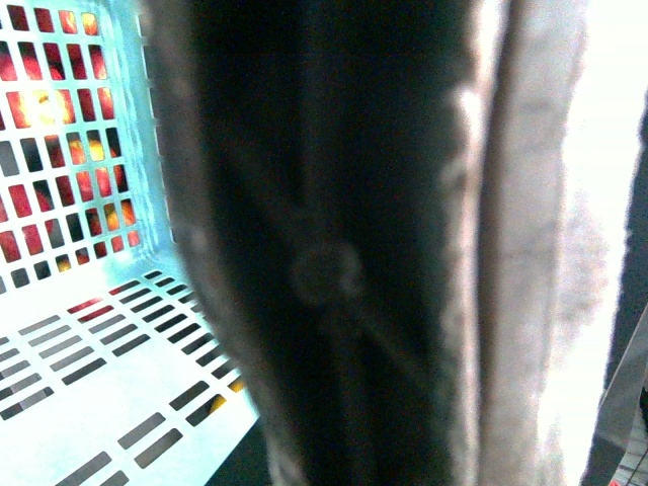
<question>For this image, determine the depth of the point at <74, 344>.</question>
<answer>25.7 centimeters</answer>
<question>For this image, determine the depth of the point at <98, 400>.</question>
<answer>21.8 centimeters</answer>
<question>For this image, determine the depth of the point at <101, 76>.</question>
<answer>27.3 centimeters</answer>
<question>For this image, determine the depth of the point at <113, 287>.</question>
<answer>31.3 centimeters</answer>
